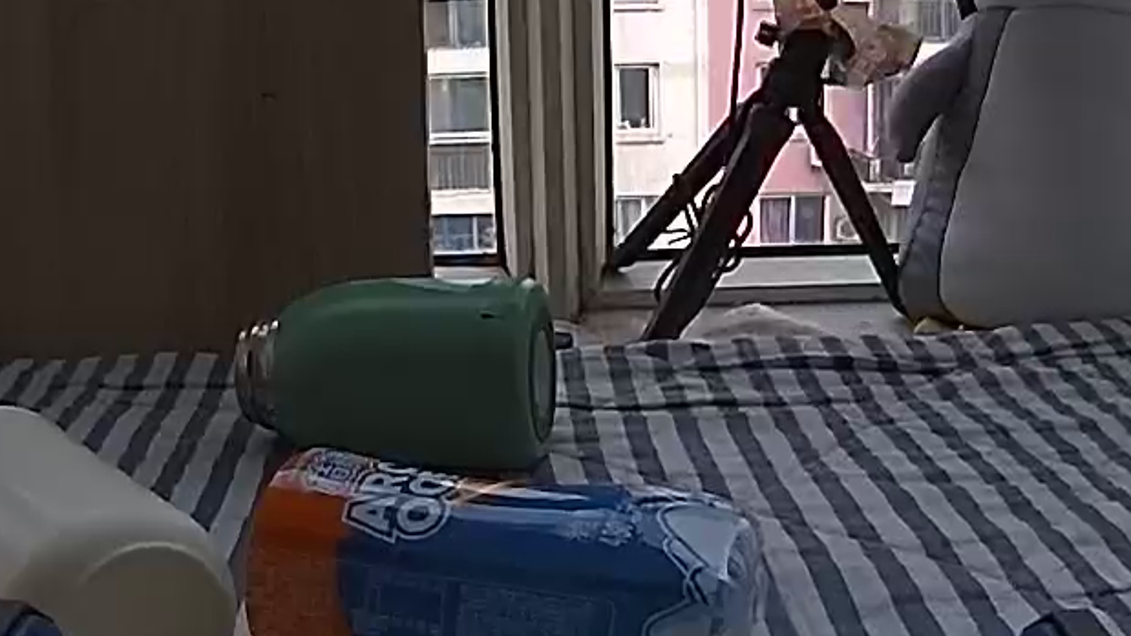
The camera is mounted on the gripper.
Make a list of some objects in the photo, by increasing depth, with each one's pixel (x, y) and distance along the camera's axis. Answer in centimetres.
green bottle: [432, 373]; 42.8 cm
black tripod: [726, 176]; 57.9 cm

